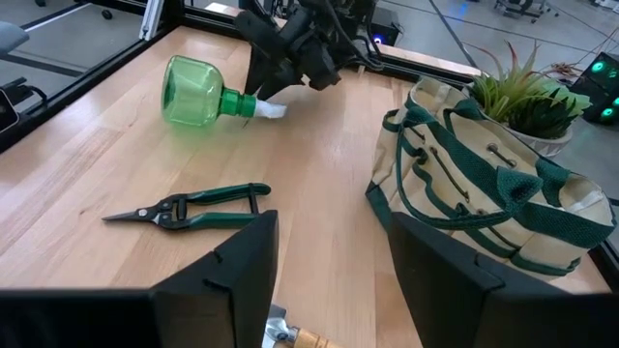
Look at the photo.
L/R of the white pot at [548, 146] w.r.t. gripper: right
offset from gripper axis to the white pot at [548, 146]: 25.1 cm to the right, then 3.6 cm down
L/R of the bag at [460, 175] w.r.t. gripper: right
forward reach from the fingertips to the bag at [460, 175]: 13.5 cm
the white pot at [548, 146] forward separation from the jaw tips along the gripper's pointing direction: 23.4 cm
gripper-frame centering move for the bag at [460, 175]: 10.9 cm to the right, then 3.2 cm down
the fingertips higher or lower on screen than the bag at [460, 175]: lower
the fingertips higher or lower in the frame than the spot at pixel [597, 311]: higher
